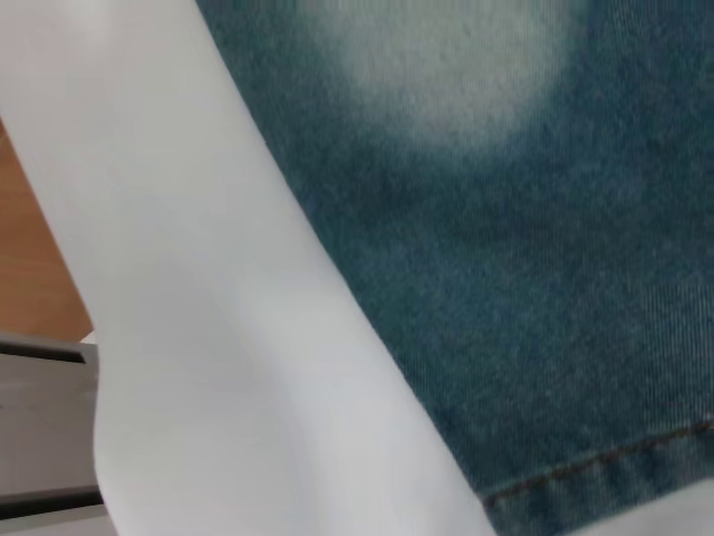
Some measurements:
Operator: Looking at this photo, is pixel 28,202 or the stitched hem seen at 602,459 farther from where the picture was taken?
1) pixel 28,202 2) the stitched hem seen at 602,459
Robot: 1
